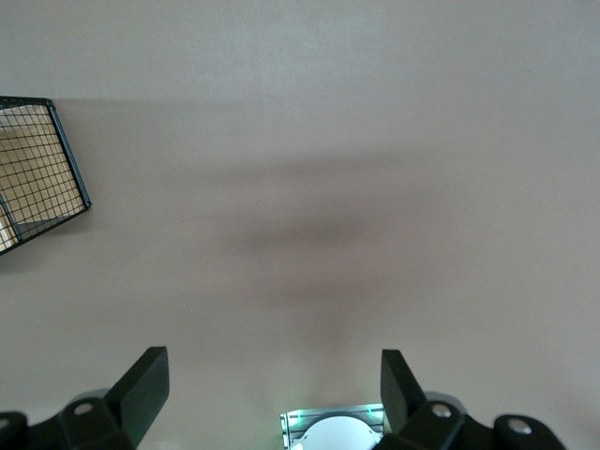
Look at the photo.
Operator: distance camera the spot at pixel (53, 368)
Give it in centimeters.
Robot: In camera coordinates, the spot at pixel (53, 368) has a depth of 63.4 cm.
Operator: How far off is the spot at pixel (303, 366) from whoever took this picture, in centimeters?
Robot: In camera coordinates, the spot at pixel (303, 366) has a depth of 64.6 cm.
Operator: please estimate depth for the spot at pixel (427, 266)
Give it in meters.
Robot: The distance from the camera to the spot at pixel (427, 266) is 0.587 m.
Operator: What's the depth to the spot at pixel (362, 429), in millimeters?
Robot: From the viewpoint of this photo, the spot at pixel (362, 429) is 663 mm away.
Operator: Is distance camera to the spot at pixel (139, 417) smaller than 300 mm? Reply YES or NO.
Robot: YES
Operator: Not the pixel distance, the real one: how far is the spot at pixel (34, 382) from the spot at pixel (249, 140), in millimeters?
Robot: The segment joining the spot at pixel (34, 382) and the spot at pixel (249, 140) has a length of 585 mm.
